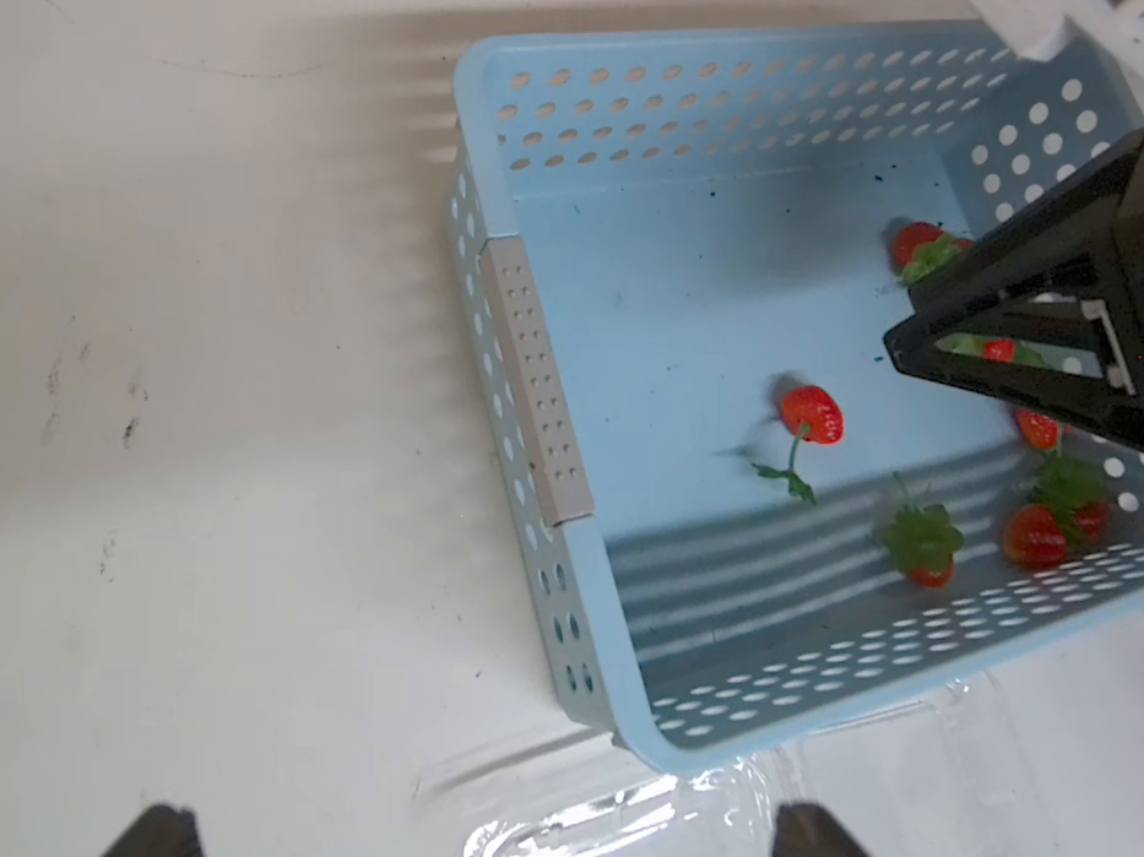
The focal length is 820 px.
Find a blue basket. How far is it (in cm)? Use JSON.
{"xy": [692, 177], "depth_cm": 37.0}
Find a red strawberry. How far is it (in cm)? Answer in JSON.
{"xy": [1035, 544], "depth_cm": 34.1}
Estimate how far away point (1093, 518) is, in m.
0.350
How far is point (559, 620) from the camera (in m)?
0.271
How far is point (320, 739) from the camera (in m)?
0.263
